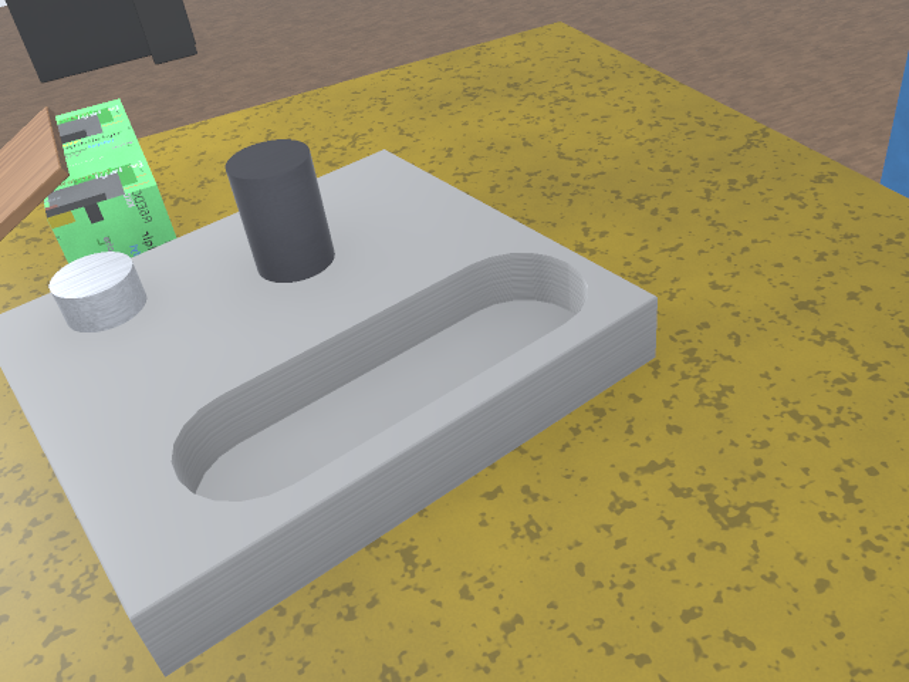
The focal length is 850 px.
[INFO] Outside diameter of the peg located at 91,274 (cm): 3.0
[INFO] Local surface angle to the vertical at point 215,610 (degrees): 0
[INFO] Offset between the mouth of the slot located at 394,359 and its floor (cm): 2.2
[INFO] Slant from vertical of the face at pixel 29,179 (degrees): 62
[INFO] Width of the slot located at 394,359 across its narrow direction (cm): 5.1
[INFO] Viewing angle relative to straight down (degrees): 52
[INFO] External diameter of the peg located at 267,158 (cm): 3.1
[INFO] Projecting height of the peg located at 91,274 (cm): 1.5
